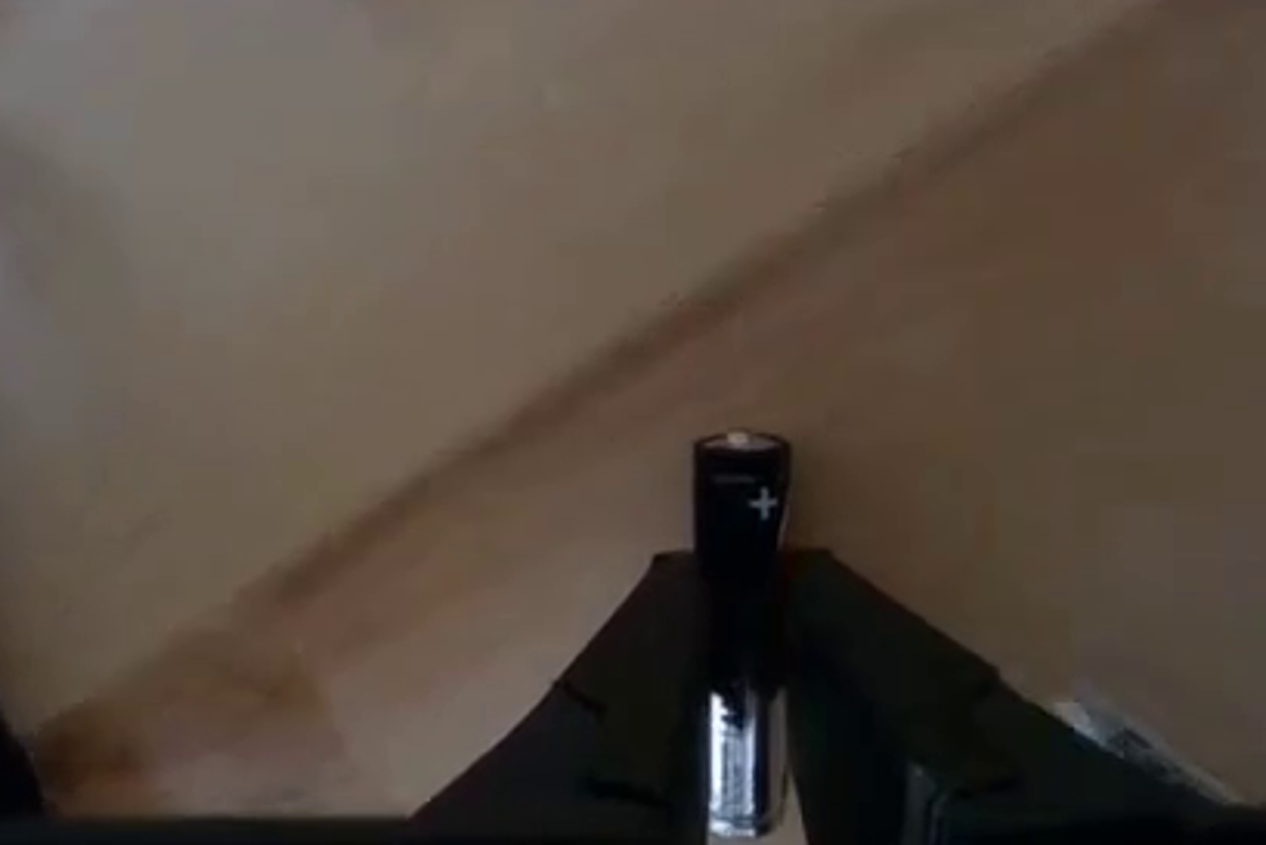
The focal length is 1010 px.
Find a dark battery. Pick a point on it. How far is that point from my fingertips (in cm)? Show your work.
Where the fingertips would meet: at (728, 602), depth ≈ 11.0 cm
Dark battery: at (741, 493), depth ≈ 10.5 cm
Forward = object depth - fingertip depth = 10.5 - 11.0 = -0.5 cm
Right of the fingertips ≈ 0.1 cm
Down from the fingertips ≈ -1.2 cm
Straight-line distance = √(forward² + right² + down²) = √((-0.5)² + 0.1² + (-1.2)²) = 1.3 cm
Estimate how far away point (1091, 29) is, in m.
0.092
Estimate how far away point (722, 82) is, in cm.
10.6
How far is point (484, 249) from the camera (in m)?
0.121
